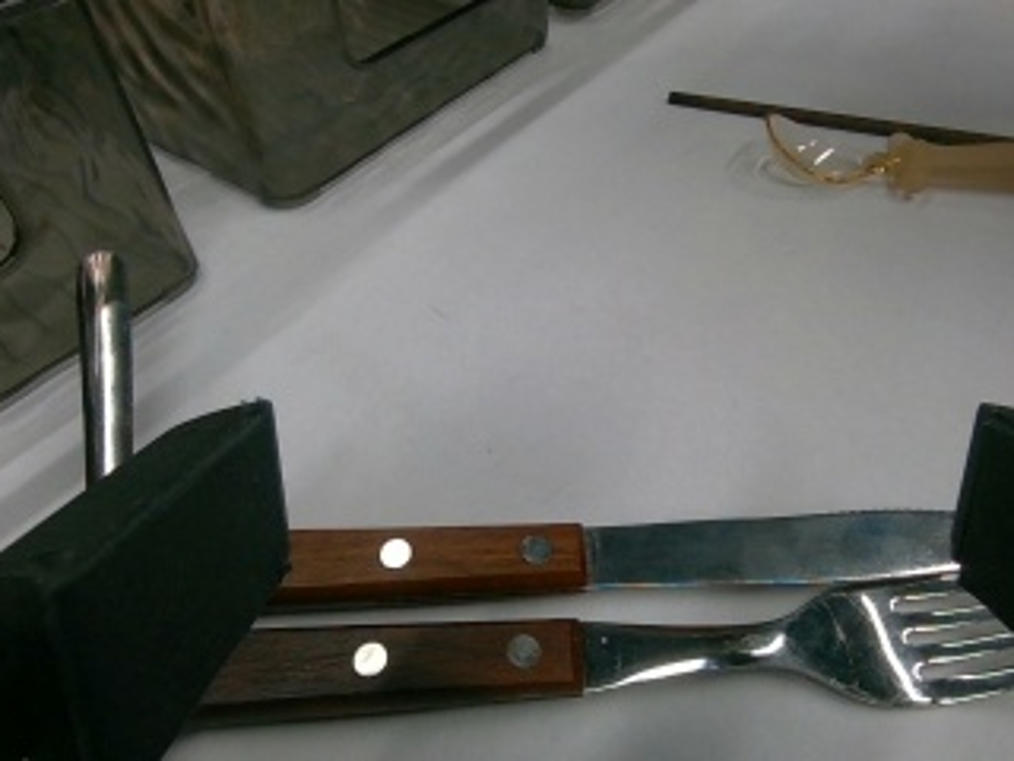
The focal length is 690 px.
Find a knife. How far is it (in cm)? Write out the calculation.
Pixel: (600, 556)
Edges: (610, 527), (613, 588)
Apparent size = sqrt((613 - 610)^2 + (588 - 527)^2) = 61 px
Real size: about 1.2 cm
Distance = focal length * real size / apparent size = 690 * 1.2 / 61 = 13.6 cm
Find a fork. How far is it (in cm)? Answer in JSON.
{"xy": [648, 654], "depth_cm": 12.7}
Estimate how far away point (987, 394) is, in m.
0.180
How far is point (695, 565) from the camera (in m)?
0.139
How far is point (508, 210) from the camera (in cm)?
21.8
